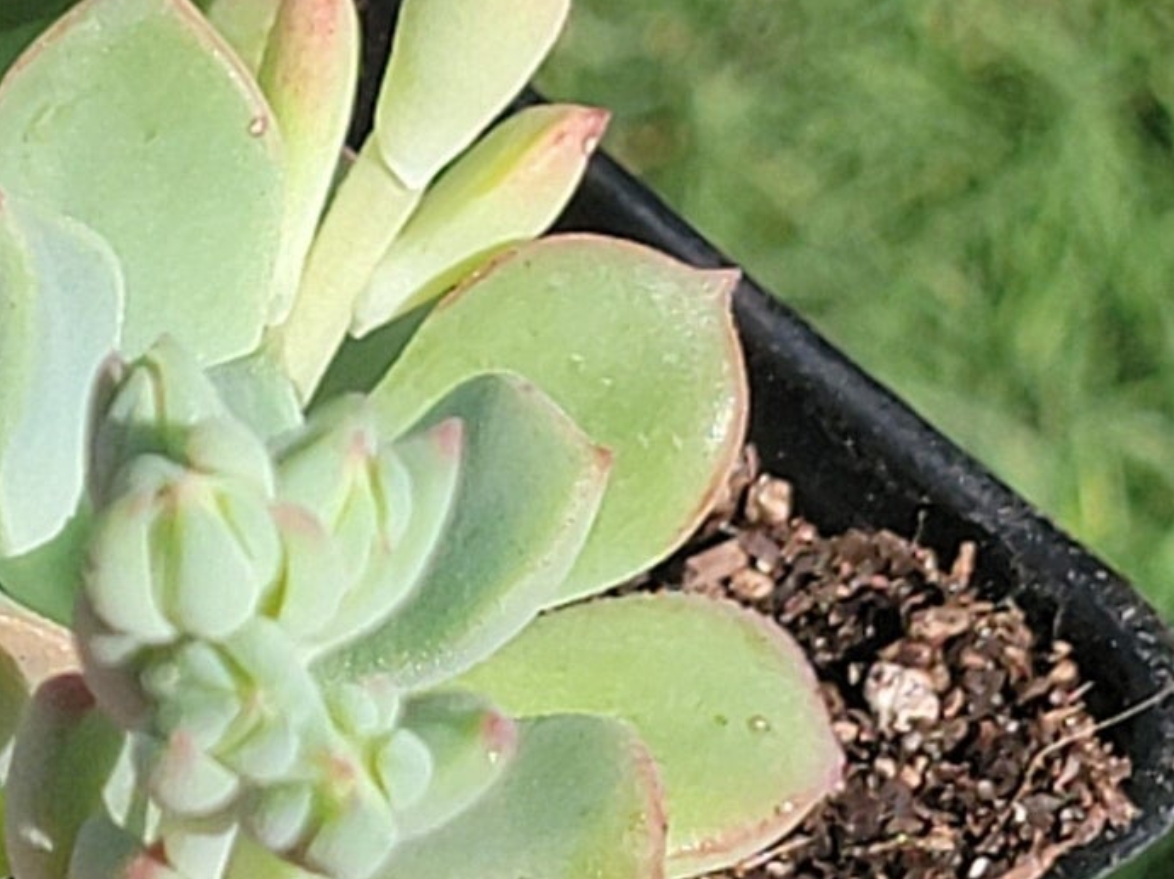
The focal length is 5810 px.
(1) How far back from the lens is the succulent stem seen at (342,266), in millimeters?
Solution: 322
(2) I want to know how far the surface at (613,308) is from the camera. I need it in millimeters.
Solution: 316
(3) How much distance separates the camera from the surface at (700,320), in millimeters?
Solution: 314
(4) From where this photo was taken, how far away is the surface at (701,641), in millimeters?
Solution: 315
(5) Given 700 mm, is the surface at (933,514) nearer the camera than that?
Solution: yes
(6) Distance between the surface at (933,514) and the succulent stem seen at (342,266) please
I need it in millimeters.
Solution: 50
